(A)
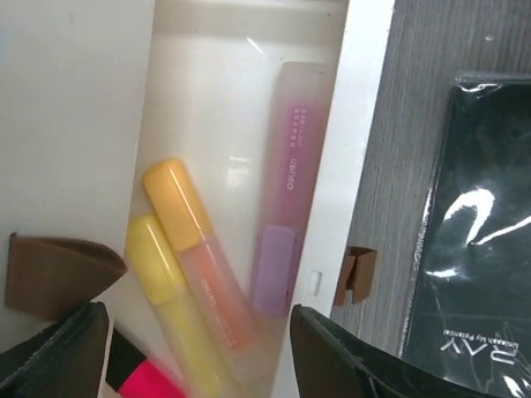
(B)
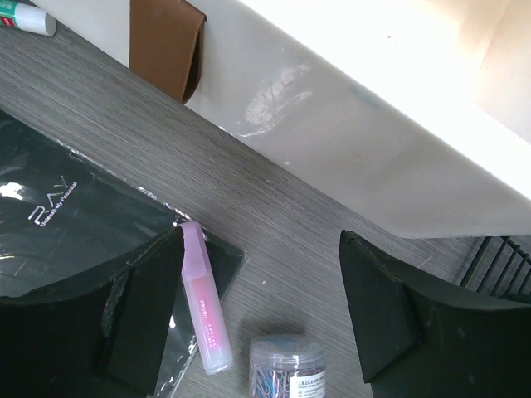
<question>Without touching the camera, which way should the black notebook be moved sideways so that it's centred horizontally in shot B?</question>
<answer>right</answer>
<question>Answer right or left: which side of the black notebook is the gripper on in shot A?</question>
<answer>left</answer>
